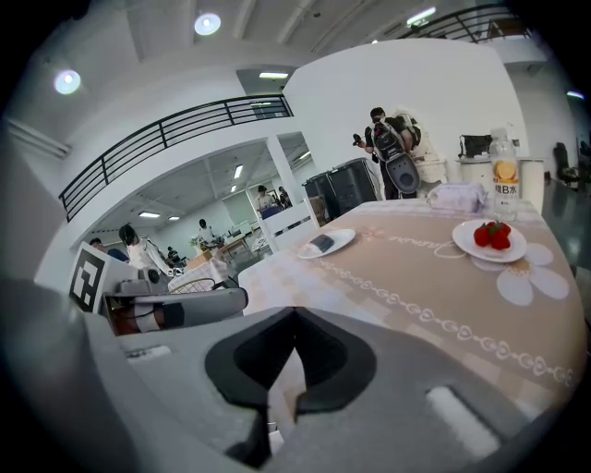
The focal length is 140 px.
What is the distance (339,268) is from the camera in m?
0.277

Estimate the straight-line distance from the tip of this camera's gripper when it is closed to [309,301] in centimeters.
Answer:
13.5

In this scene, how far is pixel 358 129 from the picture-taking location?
1.958m

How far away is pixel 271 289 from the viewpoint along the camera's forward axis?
298mm

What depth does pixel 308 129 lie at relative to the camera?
9.119 ft

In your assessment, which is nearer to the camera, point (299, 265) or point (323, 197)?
point (299, 265)

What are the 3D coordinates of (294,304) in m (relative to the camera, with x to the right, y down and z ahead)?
(-0.005, 0.120, 0.231)

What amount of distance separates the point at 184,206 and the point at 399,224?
17.330ft

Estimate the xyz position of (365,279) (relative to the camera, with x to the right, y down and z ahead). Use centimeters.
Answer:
(11.7, 7.4, 22.0)

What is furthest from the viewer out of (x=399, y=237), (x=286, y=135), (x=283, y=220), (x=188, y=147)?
(x=286, y=135)

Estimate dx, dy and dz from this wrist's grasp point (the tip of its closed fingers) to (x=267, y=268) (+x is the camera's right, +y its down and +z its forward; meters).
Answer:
(-0.082, 0.044, 0.302)

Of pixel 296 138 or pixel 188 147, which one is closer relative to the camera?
pixel 188 147

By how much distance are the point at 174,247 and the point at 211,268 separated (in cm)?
409.6

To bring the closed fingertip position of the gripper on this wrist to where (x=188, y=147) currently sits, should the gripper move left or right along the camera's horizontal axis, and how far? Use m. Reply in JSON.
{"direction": "left", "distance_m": 2.033}

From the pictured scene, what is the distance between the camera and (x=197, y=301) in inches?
3.56

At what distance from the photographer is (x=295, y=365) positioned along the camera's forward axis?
0.429ft

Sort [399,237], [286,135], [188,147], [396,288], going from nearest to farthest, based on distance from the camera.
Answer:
1. [396,288]
2. [399,237]
3. [188,147]
4. [286,135]

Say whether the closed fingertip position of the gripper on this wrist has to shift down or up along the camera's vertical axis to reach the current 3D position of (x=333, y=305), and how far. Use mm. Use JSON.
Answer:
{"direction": "down", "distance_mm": 53}

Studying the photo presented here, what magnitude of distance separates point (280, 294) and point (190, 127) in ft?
11.865

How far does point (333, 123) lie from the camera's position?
2243 mm

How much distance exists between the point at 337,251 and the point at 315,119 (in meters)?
3.378

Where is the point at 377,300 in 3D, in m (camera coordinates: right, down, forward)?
(0.114, 0.092, 0.172)

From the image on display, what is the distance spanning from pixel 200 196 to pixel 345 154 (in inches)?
172.37

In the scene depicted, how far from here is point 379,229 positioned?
356 millimetres

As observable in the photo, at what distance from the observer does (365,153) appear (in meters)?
2.092

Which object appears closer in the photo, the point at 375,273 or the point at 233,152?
the point at 375,273

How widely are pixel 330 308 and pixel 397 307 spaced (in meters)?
0.096
